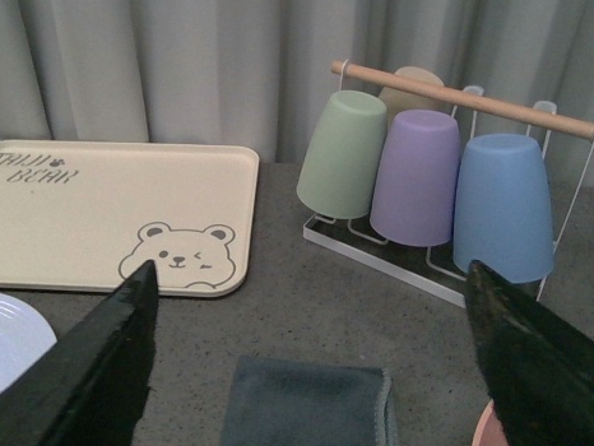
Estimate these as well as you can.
Question: Measured only along the gripper's pointing direction, how far away from the fingertips is the grey cloth located at (304, 410)? Use mm. Answer in JSON.
Answer: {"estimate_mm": 149}

Question: I need to center on the grey cloth located at (304, 410). Shift left or right? Answer in JSON.
Answer: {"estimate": "right"}

Question: Vertically, in the tool's frame, how far is it from the tool tip's line to the grey cloth located at (304, 410)? Use mm. Answer in JSON. Count down as positive.
Answer: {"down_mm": 271}

